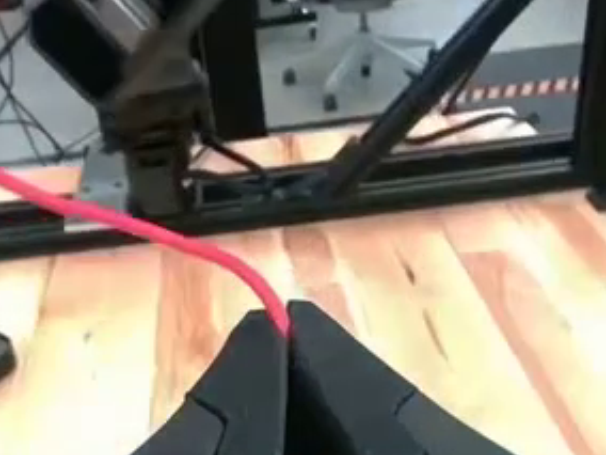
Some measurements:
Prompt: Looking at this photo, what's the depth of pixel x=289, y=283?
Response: Roughly 0.512 meters.

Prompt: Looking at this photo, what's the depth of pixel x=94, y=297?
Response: Roughly 0.507 meters.

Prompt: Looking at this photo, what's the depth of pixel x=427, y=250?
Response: Roughly 0.535 meters.

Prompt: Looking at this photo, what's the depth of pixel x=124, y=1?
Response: Roughly 0.148 meters.

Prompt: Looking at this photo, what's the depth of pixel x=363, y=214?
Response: Roughly 0.584 meters.

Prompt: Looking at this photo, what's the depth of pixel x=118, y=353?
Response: Roughly 0.453 meters.

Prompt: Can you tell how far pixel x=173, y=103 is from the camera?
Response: Roughly 0.524 meters.

